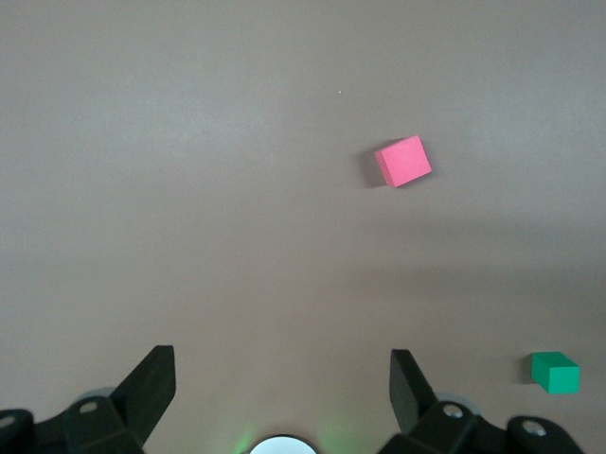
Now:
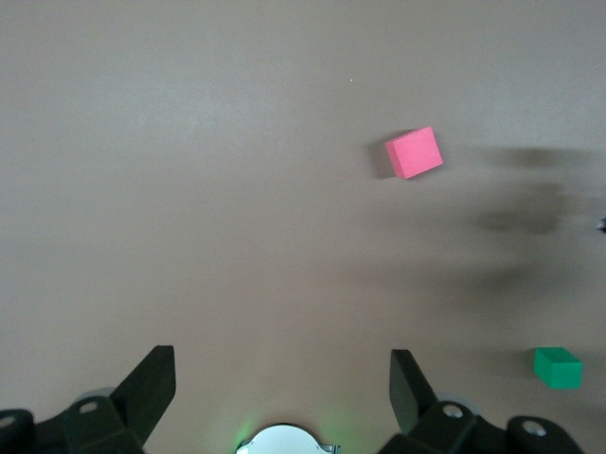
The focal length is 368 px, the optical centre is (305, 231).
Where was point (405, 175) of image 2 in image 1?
[395, 183]
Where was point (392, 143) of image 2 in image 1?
[381, 152]
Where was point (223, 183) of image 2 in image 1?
[217, 195]
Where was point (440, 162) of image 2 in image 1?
[429, 170]
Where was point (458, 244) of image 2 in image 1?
[451, 250]
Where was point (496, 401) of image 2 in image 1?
[495, 408]
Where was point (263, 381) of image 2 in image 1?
[261, 392]
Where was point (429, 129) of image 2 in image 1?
[417, 137]
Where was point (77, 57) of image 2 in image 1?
[71, 76]
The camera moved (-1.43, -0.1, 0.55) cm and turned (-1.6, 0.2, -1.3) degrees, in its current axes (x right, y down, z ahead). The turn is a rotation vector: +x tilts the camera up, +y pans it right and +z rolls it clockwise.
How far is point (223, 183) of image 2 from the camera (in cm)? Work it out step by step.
In image 1: (217, 195)
Lens distortion: small
Without the rotation = (217, 195) rotated by (1.6, -0.2, 1.3) degrees = (216, 183)
Parallax in x = 216 - 223 = -7 px, too small to triangulate
Depth ~ 61.5 cm
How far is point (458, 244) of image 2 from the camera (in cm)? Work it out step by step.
In image 1: (451, 250)
Lens distortion: small
Without the rotation = (451, 250) rotated by (1.6, -0.2, 1.3) degrees = (449, 243)
Parallax in x = 449 - 458 = -9 px, too small to triangulate
Depth ~ 62.7 cm
